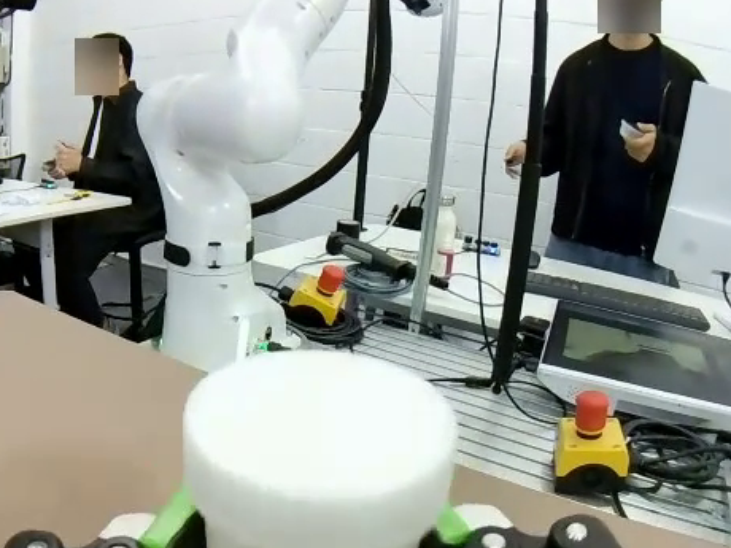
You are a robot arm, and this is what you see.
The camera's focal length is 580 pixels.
- Would point x=574, y=186 be farther from the viewpoint than point x=609, y=280? Yes or no?
- yes
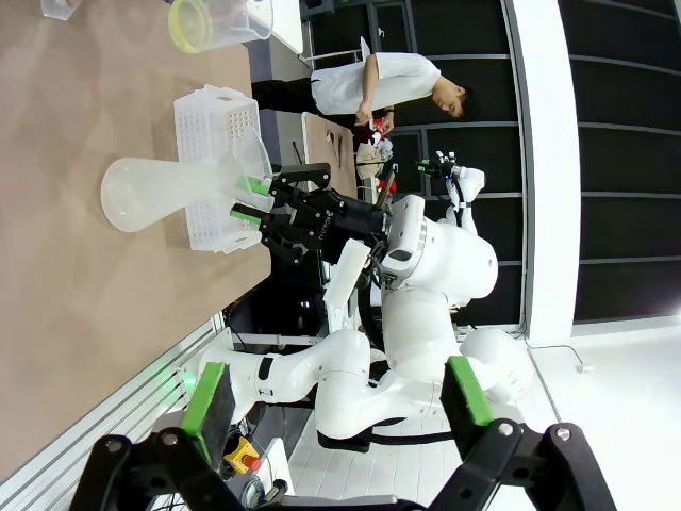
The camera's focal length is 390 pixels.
- Would point x=350, y=275 be farther from the viewpoint than point x=591, y=89? Yes or no?
- no
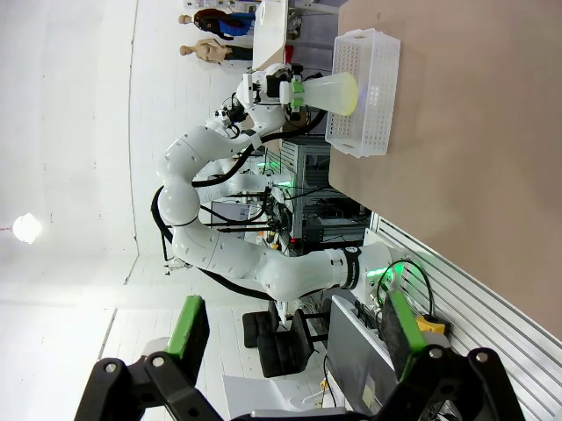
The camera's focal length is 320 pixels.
- Would point x=42, y=11 be farther from the viewpoint than point x=286, y=344? Yes or no?
- yes
